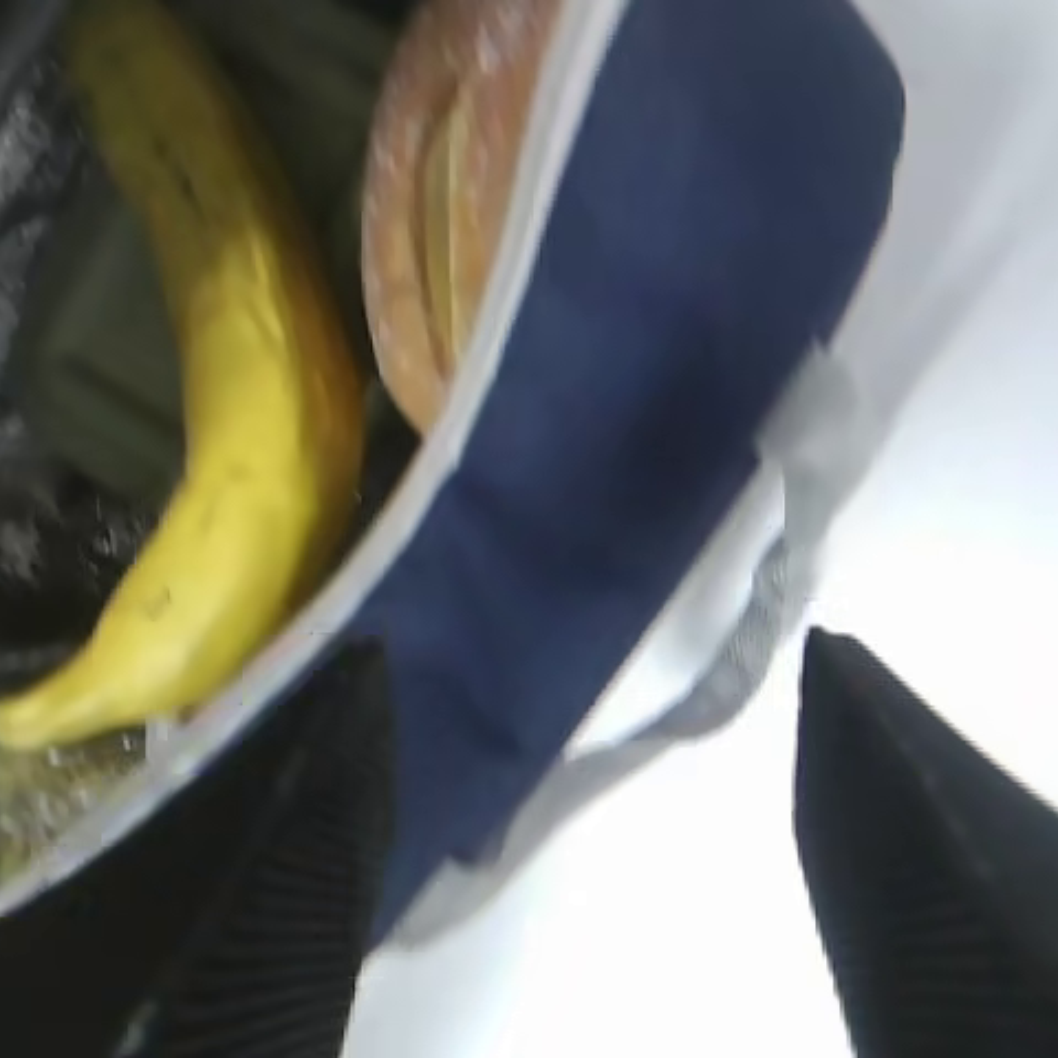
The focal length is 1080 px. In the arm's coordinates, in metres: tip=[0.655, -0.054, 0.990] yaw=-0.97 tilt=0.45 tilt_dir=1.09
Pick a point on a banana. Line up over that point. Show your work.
Banana: pixel (245, 541)
Going straight down, the gripper lands at: (728, 553)
Error right in the picture ≈ -0.094 m
Error up in the picture ≈ 0.011 m
Picture right, in the arm's axes = (cos(yaw), sin(yaw)) = (cos(-0.97), sin(-0.97)) = (0.565, -0.825)
Picture up, in the arm's axes = (-sin(yaw), cos(yaw)) = (0.825, 0.565)
Move = error right × picture right + error up × picture up = -0.094 × (0.565, -0.825) + 0.011 × (0.825, 0.565) = (-0.044, 0.084) m
New position = tip + move = (0.655, -0.054) + (-0.044, 0.084) = (0.611, 0.030) m
Distance to move = √((-0.044)² + 0.084²) = 0.095 m
Already lined up (within 0.02 m)? 0.095 ≥ 0.02, so no
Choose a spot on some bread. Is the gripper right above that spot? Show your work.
Bread: pixel (459, 82)
Going straight down, the gripper lands at: (728, 553)
Error right in the picture ≈ -0.045 m
Error up in the picture ≈ 0.104 m
Picture right, in the arm's axes = (cos(yaw), sin(yaw)) = (cos(-0.97), sin(-0.97)) = (0.565, -0.825)
Picture up, in the arm's axes = (-sin(yaw), cos(yaw)) = (0.825, 0.565)
Move = error right × picture right + error up × picture up = -0.045 × (0.565, -0.825) + 0.104 × (0.825, 0.565) = (0.060, 0.096) m
New position = tip + move = (0.655, -0.054) + (0.060, 0.096) = (0.715, 0.042) m
Distance to move = √(0.060² + 0.096²) = 0.113 m
Lined up (within 0.02 m)? 0.113 ≥ 0.02, so no
